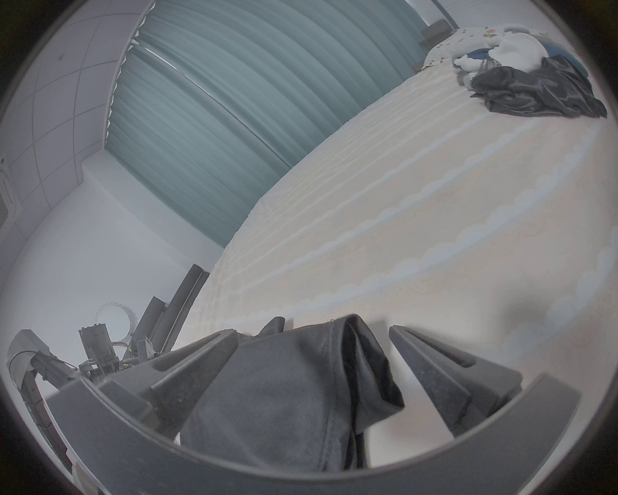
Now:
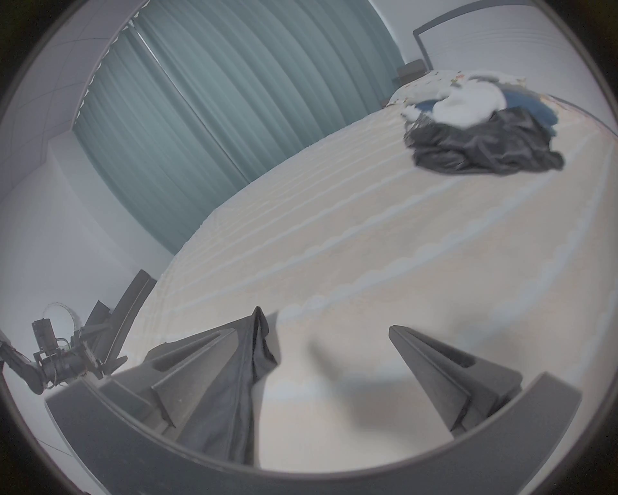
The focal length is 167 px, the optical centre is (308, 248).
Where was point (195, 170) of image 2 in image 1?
[236, 164]
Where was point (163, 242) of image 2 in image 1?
[214, 237]
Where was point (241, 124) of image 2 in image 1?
[276, 112]
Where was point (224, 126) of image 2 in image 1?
[258, 116]
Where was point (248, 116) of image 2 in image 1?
[280, 102]
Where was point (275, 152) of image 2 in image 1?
[315, 135]
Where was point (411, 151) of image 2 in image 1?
[478, 99]
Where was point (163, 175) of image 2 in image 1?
[205, 174]
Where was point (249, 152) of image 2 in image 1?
[288, 138]
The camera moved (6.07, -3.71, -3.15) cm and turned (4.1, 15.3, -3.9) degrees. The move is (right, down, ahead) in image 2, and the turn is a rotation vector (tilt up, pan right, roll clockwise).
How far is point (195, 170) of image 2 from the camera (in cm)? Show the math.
Same point in image 1: (236, 164)
Lens distortion: too large to triangulate
Depth ≈ 131.4 cm
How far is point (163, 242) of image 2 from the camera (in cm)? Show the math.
Same point in image 1: (214, 237)
Lens distortion: too large to triangulate
Depth ≈ 182.6 cm
